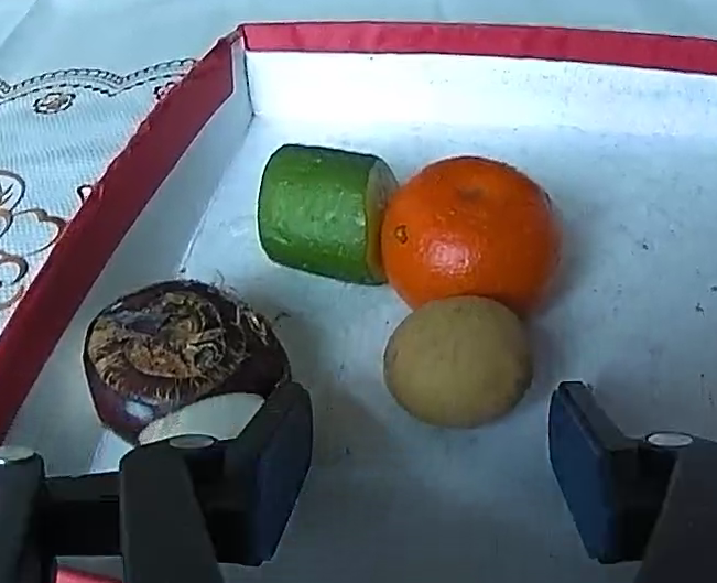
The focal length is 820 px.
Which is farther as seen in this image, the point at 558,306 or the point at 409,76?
the point at 409,76

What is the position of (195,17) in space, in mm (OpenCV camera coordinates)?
(-77, -124, 361)

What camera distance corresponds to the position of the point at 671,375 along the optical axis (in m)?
0.185

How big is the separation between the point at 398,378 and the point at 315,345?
1.37 inches

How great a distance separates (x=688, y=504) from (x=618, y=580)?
0.074 m

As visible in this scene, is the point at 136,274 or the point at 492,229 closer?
the point at 492,229

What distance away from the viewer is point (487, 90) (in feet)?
0.862

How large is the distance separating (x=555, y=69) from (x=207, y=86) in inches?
4.39

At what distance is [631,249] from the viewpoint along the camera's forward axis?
218mm

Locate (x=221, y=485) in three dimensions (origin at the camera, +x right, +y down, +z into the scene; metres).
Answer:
(-0.018, 0.026, 0.106)

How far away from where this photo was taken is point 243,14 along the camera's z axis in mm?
359

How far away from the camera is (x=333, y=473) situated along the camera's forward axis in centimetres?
17.3

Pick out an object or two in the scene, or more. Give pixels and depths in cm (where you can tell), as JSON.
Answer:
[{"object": "dull tan round fruit", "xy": [456, 359], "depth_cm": 16.6}, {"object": "dark scaly water chestnut", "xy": [183, 348]}, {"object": "green cucumber chunk", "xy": [318, 213], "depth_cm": 19.9}]

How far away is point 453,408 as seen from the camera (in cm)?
16.9

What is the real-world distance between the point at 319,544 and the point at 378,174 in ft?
0.302

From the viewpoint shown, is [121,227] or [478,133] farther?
[478,133]

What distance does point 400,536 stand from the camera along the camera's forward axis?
0.160m

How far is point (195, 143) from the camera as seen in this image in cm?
24.1
